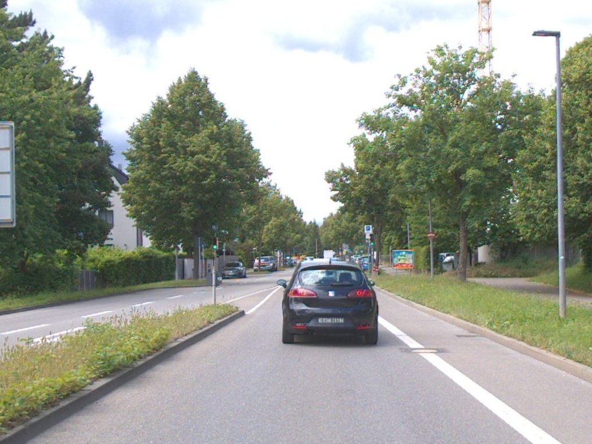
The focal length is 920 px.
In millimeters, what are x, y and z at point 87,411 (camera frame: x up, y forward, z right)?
(-1804, 9251, -2079)

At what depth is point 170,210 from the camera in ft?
195

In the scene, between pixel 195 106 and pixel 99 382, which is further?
pixel 195 106

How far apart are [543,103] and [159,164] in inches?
995

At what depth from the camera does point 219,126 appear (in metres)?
60.3

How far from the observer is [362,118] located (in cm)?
4539

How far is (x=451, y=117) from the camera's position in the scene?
42.6 m

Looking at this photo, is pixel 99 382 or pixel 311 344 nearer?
pixel 99 382

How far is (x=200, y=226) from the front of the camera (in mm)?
60540

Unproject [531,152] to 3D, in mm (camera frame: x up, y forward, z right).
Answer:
(2879, 39905, 10237)

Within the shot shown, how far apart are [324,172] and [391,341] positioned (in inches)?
2288

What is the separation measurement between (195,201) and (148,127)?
5.44 m

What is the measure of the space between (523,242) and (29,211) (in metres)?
40.1

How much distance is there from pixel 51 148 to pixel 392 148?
50.3 feet

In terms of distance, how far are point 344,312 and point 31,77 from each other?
28902 mm

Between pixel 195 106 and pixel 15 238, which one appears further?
pixel 195 106

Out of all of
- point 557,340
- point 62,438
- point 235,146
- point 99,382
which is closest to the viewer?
point 62,438

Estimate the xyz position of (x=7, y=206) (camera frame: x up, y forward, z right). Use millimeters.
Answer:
(507, 32609, -10031)

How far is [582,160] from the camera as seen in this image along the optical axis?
35.9m

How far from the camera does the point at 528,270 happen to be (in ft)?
206

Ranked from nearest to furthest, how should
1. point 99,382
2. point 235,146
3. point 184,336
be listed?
point 99,382, point 184,336, point 235,146

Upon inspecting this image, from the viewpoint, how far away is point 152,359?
12812mm

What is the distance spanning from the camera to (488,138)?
143 ft
